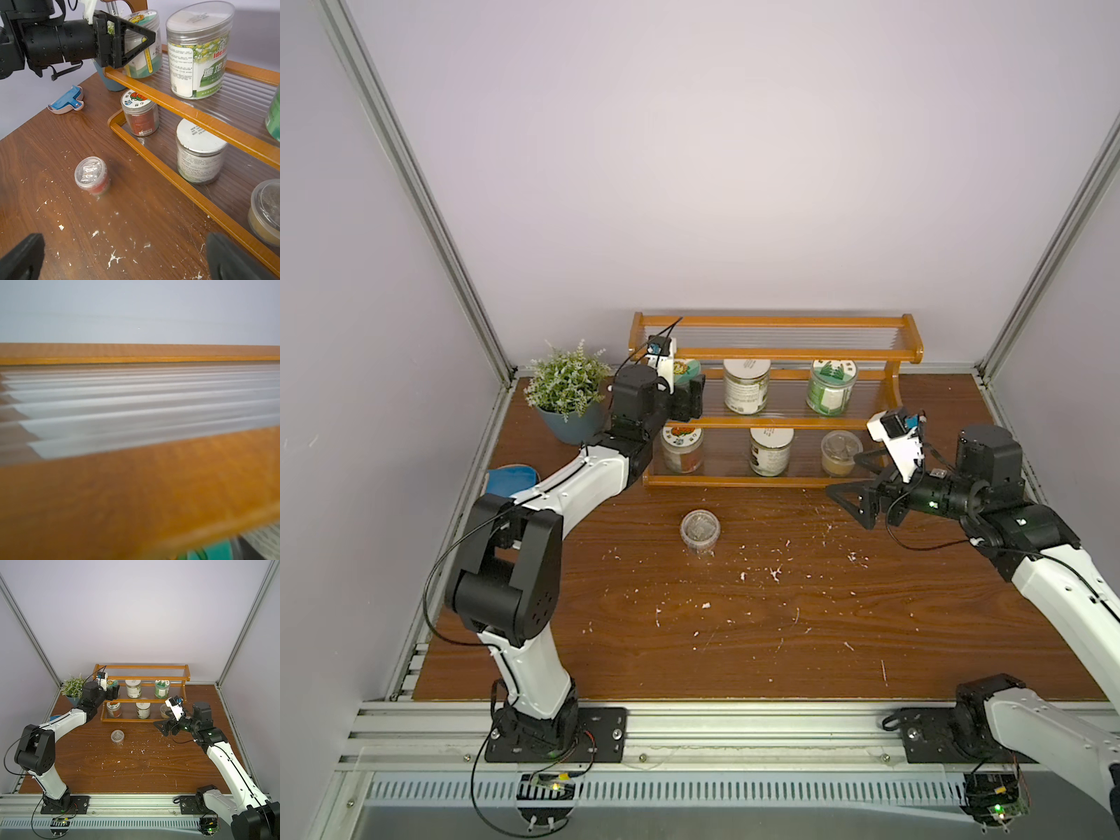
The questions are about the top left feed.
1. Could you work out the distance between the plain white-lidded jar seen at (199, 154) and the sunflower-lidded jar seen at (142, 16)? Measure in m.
0.242 metres
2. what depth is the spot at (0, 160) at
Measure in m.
0.538 metres
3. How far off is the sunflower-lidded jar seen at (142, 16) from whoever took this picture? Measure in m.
0.317 metres
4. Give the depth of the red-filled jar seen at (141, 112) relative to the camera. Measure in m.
0.407 metres
